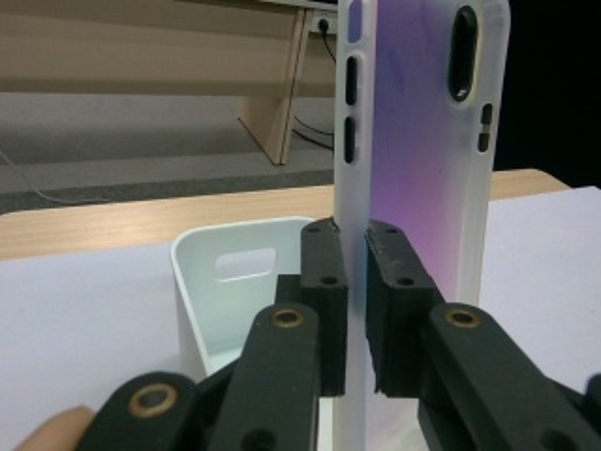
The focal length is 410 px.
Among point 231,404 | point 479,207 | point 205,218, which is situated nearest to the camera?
point 231,404

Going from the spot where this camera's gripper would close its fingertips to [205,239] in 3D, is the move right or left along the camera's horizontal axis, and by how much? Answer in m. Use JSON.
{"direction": "left", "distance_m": 0.068}

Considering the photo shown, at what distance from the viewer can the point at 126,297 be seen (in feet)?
1.00

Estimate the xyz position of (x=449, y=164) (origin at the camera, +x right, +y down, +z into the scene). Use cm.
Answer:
(6.2, -2.5, 16.7)

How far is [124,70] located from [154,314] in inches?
50.94

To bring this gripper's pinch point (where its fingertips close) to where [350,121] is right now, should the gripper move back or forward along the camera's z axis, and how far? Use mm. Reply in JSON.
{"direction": "back", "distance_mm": 17}

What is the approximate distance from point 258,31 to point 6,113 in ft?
3.89

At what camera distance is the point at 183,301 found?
0.19m

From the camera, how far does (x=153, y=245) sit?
1.170 feet

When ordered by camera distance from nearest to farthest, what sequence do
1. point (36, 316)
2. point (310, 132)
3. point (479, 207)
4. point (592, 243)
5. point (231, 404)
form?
point (231, 404)
point (479, 207)
point (36, 316)
point (592, 243)
point (310, 132)

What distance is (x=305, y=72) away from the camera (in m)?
1.61

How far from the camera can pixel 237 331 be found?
11.09 inches

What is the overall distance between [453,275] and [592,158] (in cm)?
108.9

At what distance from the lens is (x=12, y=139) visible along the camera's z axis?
163.3 centimetres

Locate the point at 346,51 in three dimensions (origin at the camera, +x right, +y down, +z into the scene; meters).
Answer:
(0.011, -0.040, 0.092)

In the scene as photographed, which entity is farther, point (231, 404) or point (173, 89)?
point (173, 89)

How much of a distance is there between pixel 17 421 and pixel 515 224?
0.51 m

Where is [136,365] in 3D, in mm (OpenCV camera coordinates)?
(-105, 90, 264)

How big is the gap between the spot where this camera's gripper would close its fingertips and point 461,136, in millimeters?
88

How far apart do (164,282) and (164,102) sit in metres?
2.06

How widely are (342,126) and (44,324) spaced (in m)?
0.27

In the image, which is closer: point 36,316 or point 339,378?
point 339,378

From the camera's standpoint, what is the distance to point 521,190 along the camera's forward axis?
0.61 m

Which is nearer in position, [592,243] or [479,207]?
[479,207]

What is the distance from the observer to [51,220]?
0.39 m

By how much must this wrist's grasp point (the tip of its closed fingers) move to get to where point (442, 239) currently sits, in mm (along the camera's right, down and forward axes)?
(48, -1, 60)

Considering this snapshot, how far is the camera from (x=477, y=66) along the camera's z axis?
0.16 metres
